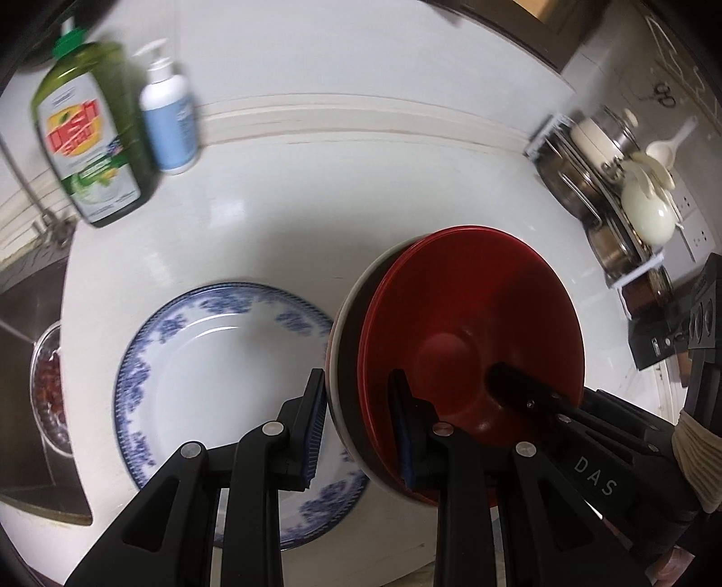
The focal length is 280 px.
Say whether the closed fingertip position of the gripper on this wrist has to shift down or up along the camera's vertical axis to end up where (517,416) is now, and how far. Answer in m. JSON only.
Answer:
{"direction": "down", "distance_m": 0.027}

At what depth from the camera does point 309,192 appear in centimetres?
30.4

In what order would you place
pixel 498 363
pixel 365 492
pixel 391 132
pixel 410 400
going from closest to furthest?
pixel 410 400, pixel 498 363, pixel 365 492, pixel 391 132

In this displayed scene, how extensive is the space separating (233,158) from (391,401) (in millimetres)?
352

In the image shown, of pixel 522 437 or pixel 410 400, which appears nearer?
pixel 410 400

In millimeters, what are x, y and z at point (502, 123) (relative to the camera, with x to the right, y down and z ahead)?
(309, -392, 440)

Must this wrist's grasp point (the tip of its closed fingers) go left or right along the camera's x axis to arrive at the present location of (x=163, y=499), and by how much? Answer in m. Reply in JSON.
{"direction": "left", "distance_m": 0.050}

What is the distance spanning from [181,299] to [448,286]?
0.659 feet

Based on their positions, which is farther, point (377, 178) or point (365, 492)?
point (377, 178)

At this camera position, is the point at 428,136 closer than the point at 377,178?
No

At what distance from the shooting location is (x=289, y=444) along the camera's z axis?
0.07m

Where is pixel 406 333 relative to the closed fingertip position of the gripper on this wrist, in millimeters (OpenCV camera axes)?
(26, -21, 14)

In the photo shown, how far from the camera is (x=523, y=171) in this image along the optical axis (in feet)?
1.60

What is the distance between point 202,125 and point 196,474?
0.39 m

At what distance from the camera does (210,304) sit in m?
0.20

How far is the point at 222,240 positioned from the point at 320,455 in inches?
8.73

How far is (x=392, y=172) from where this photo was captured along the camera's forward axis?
354 millimetres

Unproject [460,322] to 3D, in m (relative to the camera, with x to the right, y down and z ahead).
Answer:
(0.061, 0.009, 0.157)

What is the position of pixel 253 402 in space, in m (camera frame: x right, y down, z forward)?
(-0.085, 0.078, 0.205)

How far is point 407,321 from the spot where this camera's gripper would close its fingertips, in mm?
39

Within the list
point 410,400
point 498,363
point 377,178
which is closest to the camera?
point 410,400

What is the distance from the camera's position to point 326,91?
304 millimetres

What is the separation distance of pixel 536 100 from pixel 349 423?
0.68 metres

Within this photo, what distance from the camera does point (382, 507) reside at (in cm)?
19.5

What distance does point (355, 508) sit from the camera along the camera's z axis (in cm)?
19.0

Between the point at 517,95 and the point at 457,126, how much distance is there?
165mm

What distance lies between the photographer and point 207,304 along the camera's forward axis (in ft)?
0.67
